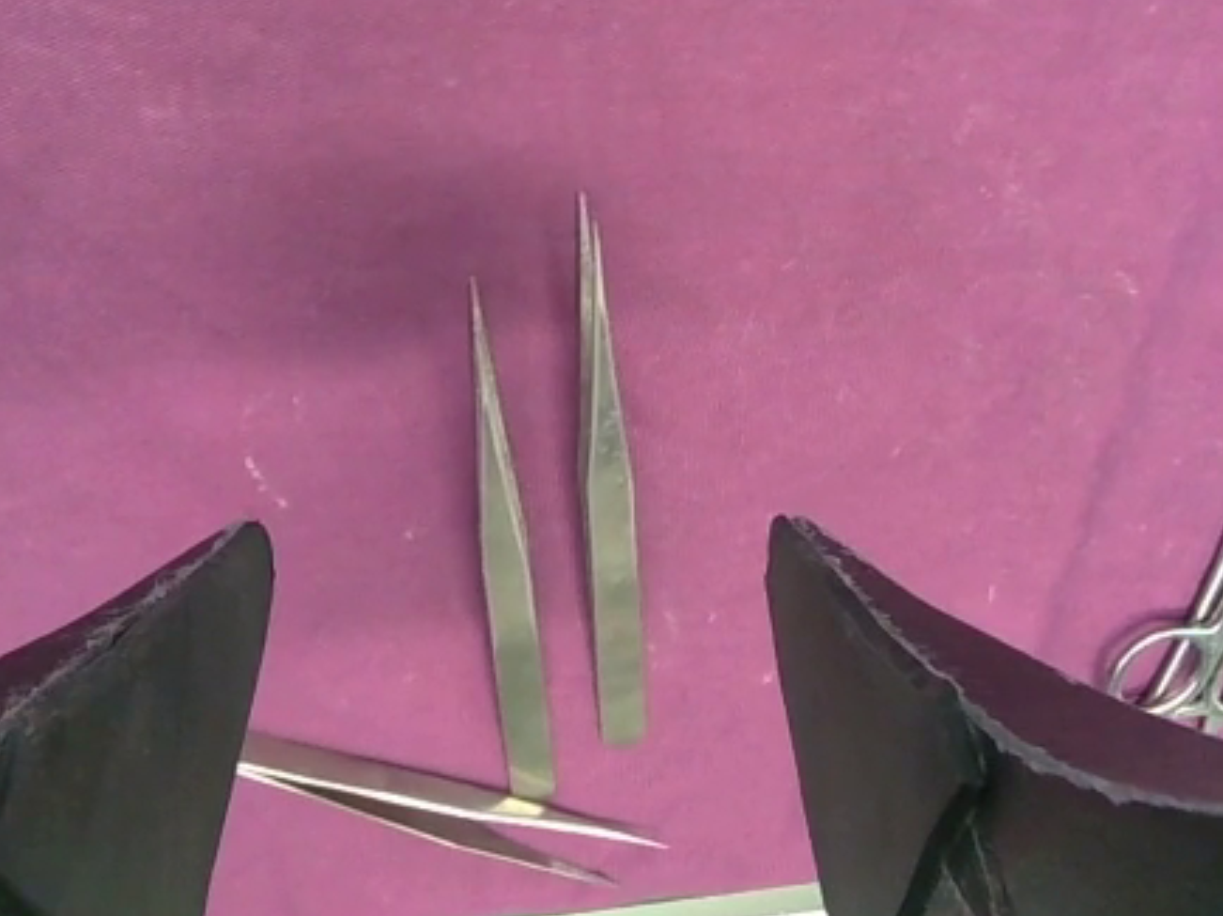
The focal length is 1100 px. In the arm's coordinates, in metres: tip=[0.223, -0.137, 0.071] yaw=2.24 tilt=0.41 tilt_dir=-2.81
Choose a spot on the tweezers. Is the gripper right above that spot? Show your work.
Tweezers: pixel (610, 539)
Where the gripper would land: (486, 348)
Error right in the picture ≈ 0.024 m
Error up in the picture ≈ -0.043 m
Picture right, in the arm's axes = (cos(yaw), sin(yaw)) = (cos(2.24), sin(2.24)) = (-0.620, 0.784)
Picture up, in the arm's axes = (-sin(yaw), cos(yaw)) = (-0.784, -0.620)
Move = error right · picture right + error up · picture up = 0.024 · (-0.620, 0.784) + (-0.043) · (-0.784, -0.620) = (0.019, 0.045) m
New position = tip + move = (0.223, -0.137) + (0.019, 0.045) = (0.242, -0.092) m
Length of the move = √(0.019² + 0.045²) = 0.049 m
Lined up (within 0.02 m)? 0.049 ≥ 0.02, so no
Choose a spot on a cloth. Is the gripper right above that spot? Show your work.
Cloth: pixel (979, 35)
Where the gripper would land: (486, 348)
Error right in the picture ≈ 0.085 m
Error up in the picture ≈ 0.055 m
Picture right, in the arm's axes = (cos(yaw), sin(yaw)) = (cos(2.24), sin(2.24)) = (-0.620, 0.784)
Picture up, in the arm's axes = (-sin(yaw), cos(yaw)) = (-0.784, -0.620)
Move = error right · picture right + error up · picture up = 0.085 · (-0.620, 0.784) + 0.055 · (-0.784, -0.620) = (-0.096, 0.033) m
New position = tip + move = (0.223, -0.137) + (-0.096, 0.033) = (0.127, -0.104) m
Length of the move = √((-0.096)² + 0.033²) = 0.102 m
Lined up (within 0.02 m)? 0.102 ≥ 0.02, so no
